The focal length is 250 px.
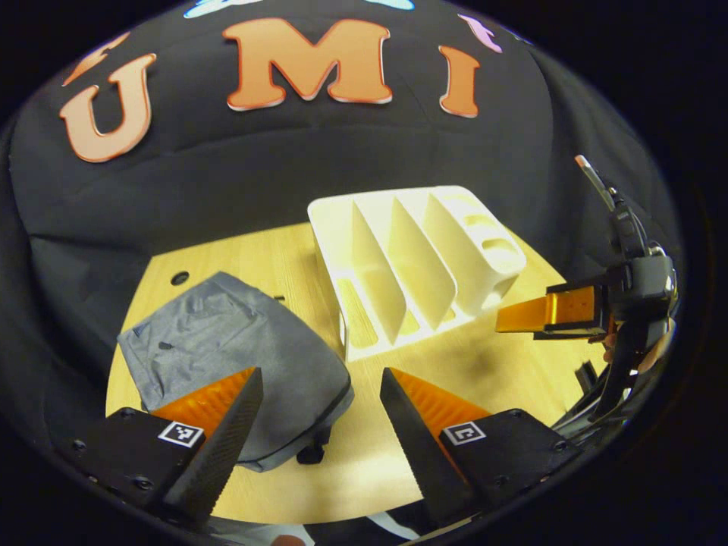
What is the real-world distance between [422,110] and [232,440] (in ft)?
2.406

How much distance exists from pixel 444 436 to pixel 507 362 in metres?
0.403

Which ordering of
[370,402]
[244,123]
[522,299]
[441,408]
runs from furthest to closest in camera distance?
1. [522,299]
2. [244,123]
3. [370,402]
4. [441,408]

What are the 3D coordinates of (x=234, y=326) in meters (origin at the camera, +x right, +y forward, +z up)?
(-0.222, 0.369, -0.107)

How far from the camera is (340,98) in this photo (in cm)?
40.4

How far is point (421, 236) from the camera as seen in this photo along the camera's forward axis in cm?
40.6

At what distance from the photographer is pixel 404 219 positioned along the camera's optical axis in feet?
1.445

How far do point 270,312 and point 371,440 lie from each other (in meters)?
0.294

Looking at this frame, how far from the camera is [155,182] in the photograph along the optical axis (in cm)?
39.2

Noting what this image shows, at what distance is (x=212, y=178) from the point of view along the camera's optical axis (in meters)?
0.462

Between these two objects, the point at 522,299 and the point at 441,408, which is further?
the point at 522,299

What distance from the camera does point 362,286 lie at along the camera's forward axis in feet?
1.617

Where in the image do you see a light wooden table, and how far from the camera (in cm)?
(500,378), 34.5 cm

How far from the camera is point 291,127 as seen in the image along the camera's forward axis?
1.411 ft

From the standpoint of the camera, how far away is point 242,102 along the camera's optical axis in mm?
331

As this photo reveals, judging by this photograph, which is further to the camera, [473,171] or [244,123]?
[473,171]

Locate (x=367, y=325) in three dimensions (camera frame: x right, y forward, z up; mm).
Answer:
(8, 428, -107)

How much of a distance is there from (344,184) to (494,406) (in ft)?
2.176
